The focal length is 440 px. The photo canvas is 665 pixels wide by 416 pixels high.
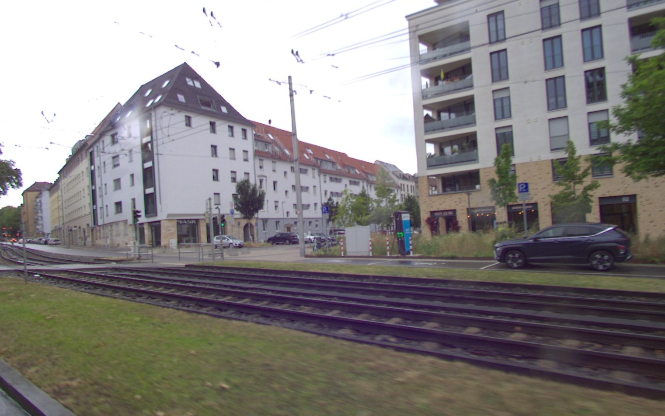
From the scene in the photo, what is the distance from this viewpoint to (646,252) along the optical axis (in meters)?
16.9

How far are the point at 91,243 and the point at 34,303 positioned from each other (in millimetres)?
69697

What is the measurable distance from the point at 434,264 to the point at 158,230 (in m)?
39.7

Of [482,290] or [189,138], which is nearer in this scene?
[482,290]

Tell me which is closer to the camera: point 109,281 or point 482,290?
point 482,290

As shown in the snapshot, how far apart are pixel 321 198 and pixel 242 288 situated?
67.6 meters

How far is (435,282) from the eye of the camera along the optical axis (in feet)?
39.1

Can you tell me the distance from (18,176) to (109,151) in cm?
2889

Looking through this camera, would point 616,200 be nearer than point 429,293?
No

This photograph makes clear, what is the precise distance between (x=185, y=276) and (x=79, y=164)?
72088 mm

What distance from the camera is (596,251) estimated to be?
15.2 meters

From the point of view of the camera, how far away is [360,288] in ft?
39.3

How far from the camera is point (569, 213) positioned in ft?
83.3

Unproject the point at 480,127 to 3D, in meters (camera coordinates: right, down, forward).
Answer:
(11.46, -6.06, 35.34)

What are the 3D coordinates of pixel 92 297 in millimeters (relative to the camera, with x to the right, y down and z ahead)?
(-6129, 2218, 10637)

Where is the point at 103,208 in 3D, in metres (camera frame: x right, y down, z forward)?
(-33.55, 0.08, 61.57)

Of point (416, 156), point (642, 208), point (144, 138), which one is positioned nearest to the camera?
point (642, 208)

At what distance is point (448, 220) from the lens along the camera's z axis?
36.5 metres

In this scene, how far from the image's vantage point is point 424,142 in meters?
37.3

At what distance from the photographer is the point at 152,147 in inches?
1997

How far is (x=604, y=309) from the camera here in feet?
28.7

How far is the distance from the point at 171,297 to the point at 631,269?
51.6 feet

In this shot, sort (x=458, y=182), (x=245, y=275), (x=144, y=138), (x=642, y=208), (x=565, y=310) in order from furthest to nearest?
(x=144, y=138), (x=458, y=182), (x=642, y=208), (x=245, y=275), (x=565, y=310)
